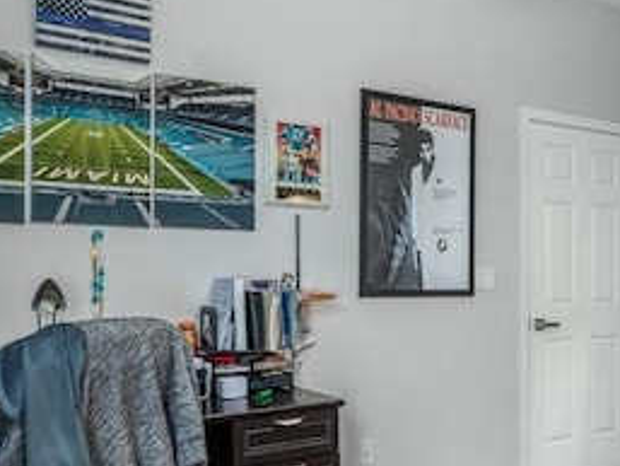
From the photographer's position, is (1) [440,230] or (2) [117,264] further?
(1) [440,230]

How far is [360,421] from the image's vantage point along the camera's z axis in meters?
3.67

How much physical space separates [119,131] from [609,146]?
284 centimetres

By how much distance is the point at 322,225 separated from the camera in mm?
3632

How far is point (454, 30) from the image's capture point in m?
3.98

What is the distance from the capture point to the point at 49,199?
10.2 feet

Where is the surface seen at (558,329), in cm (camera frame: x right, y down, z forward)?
(144, 57, 426)

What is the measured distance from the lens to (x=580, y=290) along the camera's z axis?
4.34 m

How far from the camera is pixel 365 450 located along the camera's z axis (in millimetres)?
3675

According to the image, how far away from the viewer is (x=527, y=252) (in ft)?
13.6

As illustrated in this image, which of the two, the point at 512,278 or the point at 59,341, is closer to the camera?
the point at 59,341

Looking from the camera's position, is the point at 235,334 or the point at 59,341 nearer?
the point at 59,341

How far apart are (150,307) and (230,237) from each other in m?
0.44

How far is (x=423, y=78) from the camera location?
3893mm

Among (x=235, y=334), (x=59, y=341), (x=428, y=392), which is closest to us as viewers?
(x=59, y=341)

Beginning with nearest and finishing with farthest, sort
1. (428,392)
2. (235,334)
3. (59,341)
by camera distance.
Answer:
1. (59,341)
2. (235,334)
3. (428,392)

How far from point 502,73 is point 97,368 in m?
2.77

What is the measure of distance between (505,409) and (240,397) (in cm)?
171

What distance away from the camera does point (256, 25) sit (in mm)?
3529

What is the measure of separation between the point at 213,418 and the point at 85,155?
3.71 ft

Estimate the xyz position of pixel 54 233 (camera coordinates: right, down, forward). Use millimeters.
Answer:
(-918, 3, 3127)

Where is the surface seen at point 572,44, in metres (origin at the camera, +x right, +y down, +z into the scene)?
(1.56, -1.13, 4.36)

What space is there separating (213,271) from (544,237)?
1.93 metres
